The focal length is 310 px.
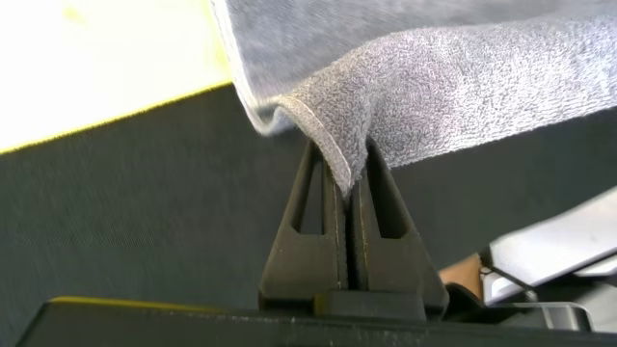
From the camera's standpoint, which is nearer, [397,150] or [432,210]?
[397,150]

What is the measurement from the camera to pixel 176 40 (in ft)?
0.618

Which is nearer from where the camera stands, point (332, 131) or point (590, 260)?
point (332, 131)

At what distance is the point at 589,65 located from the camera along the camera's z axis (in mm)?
175

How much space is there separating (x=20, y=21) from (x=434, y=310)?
0.238m

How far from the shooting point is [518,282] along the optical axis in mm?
343

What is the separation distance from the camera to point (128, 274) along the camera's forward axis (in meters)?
0.208

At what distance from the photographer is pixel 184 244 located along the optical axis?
0.215 metres

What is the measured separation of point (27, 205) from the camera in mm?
188

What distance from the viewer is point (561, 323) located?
12.29 inches

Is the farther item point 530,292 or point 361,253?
point 530,292

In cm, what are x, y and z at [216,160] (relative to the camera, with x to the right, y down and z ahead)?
(-5.9, -0.8, 21.3)

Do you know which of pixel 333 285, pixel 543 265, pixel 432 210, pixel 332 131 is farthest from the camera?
pixel 543 265

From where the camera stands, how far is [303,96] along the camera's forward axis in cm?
11.8

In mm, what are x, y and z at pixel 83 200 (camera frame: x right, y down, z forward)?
(-138, 18, 195)

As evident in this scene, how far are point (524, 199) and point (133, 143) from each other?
33.7 centimetres

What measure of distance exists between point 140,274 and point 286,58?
176 mm

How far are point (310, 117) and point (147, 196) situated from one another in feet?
0.478

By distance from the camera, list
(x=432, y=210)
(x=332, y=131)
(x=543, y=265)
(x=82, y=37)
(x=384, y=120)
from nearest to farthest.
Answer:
1. (x=332, y=131)
2. (x=384, y=120)
3. (x=82, y=37)
4. (x=432, y=210)
5. (x=543, y=265)

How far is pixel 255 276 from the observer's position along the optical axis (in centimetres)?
23.3

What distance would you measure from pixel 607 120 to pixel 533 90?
0.230m

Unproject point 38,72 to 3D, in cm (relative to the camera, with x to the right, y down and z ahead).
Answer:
(-14.9, -5.6, 17.4)

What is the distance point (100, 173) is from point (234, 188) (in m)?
0.084
